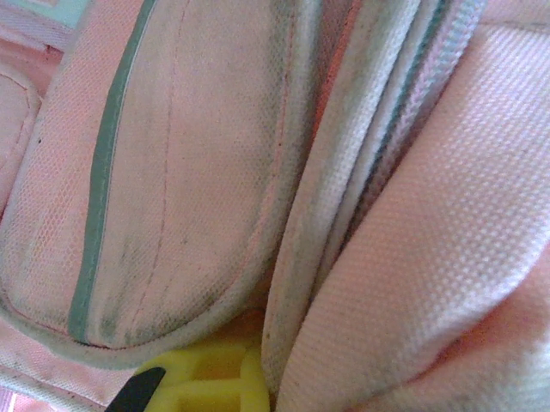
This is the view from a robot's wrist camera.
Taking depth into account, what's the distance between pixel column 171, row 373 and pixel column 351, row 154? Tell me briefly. Roughly 57 millimetres in a straight line.
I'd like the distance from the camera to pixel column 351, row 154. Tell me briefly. It's 66 millimetres away.
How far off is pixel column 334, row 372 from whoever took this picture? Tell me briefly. Pixel column 334, row 372 sits about 60 millimetres away.
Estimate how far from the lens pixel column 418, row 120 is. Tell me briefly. It's roughly 66 millimetres from the lens.
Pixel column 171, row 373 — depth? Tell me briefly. It's about 70 millimetres away.
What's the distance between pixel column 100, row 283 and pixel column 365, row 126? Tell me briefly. It comes to 83 millimetres.
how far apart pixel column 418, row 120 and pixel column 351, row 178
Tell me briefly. Close to 17 millimetres.
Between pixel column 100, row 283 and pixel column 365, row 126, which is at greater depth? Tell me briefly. I'd go with pixel column 100, row 283.
